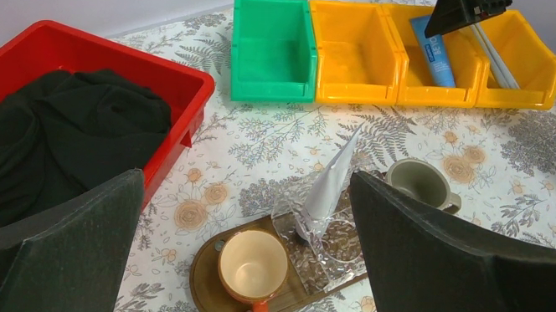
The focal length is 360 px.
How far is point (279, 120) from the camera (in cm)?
52.9
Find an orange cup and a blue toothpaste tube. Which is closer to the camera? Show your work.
Orange cup: pixel (254, 258), depth ≈ 32.8 cm
Blue toothpaste tube: pixel (432, 46), depth ≈ 56.1 cm
Depths: 32.8 < 56.1
Answer: orange cup
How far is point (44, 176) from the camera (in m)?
0.399
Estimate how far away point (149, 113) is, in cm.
44.3
